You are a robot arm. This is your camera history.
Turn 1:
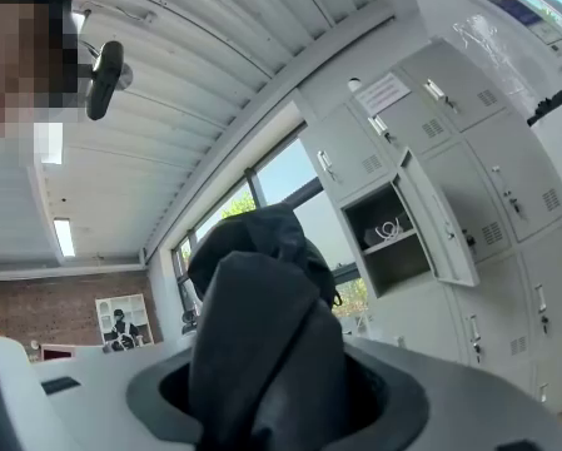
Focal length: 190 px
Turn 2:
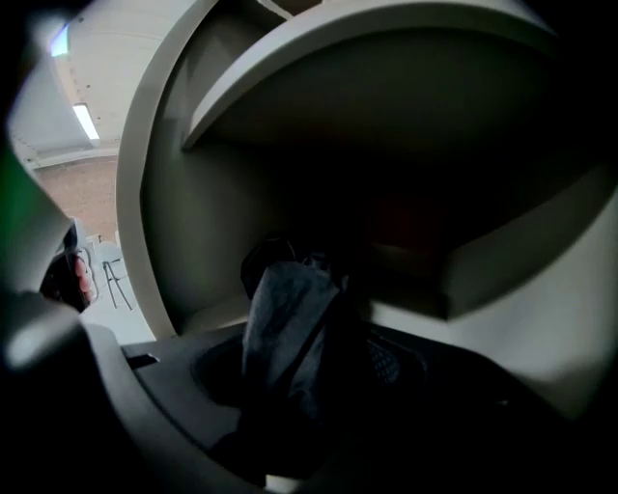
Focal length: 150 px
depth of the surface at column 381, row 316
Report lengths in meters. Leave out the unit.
0.19
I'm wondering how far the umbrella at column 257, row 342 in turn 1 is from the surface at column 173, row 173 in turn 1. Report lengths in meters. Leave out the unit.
2.66
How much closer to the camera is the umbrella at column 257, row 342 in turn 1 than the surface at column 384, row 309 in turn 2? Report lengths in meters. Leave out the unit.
0.13
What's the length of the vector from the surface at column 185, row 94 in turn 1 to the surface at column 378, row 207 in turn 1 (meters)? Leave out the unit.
1.83
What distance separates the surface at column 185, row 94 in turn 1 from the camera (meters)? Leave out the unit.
1.43
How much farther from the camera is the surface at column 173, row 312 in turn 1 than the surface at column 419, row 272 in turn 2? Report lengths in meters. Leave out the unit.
2.74
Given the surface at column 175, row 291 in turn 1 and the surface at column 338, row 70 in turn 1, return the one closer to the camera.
surface at column 338, row 70 in turn 1
